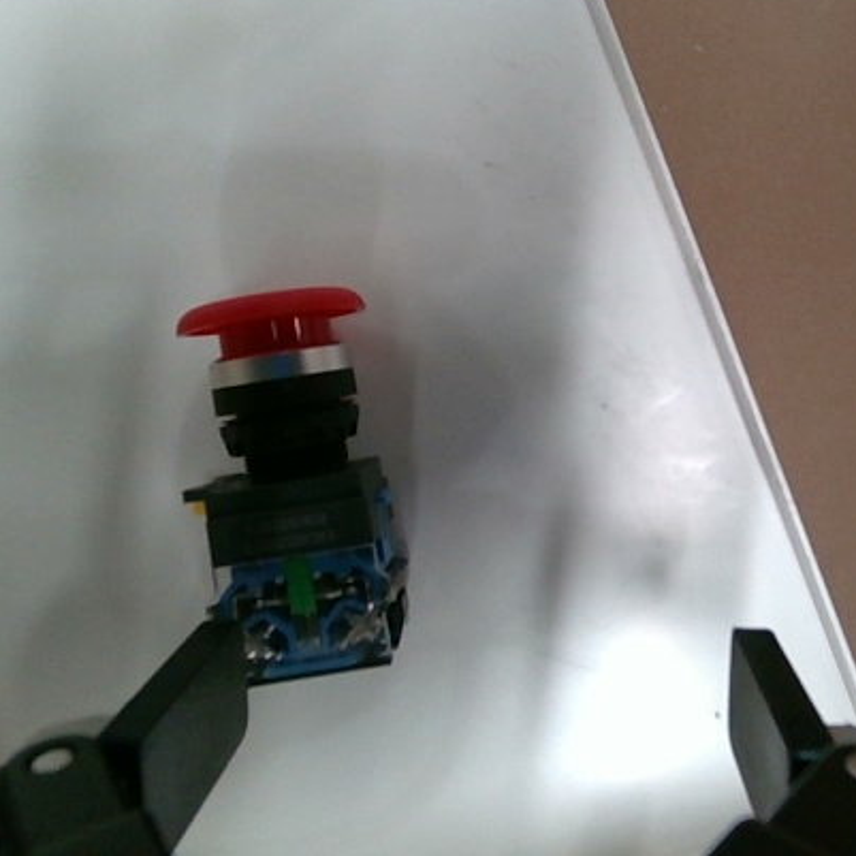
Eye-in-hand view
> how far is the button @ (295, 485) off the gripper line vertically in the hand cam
up: 3.0cm
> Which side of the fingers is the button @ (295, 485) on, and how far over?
left: 4.1cm
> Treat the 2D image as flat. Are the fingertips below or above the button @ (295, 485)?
below
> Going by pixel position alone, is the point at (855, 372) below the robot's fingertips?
no
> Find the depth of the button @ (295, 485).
roughly 17.0cm
